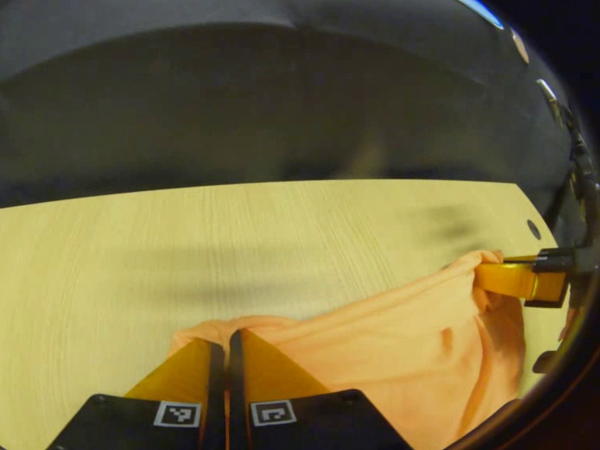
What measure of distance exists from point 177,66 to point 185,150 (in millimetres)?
115

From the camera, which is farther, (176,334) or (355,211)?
(355,211)

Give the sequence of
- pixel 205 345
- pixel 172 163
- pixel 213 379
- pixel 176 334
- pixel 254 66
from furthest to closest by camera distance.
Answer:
pixel 172 163 > pixel 254 66 > pixel 176 334 > pixel 205 345 > pixel 213 379

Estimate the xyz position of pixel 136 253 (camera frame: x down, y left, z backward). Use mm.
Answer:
(32, 156, -207)

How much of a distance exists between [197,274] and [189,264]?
15mm

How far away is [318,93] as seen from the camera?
25.4cm

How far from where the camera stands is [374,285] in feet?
0.80

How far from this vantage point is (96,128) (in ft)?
0.64

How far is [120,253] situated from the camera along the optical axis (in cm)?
20.1

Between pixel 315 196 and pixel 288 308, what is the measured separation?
0.551 feet

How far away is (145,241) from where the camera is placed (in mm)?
219

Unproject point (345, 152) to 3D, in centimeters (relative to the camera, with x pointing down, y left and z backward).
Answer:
(-11.0, -6.7, -33.4)

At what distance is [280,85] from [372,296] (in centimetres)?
25.8

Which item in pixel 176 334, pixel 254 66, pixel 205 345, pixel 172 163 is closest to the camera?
pixel 205 345

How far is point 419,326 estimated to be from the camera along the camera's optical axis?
0.22 meters

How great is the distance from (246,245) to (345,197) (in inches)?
6.22

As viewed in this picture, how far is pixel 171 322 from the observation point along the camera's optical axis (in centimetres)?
17.1

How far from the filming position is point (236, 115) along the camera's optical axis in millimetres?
249

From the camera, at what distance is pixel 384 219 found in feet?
1.04

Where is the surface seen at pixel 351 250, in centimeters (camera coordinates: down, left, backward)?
(3.0, -5.6, -26.6)

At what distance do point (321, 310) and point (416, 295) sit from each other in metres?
0.12

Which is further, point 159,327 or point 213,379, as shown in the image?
point 159,327
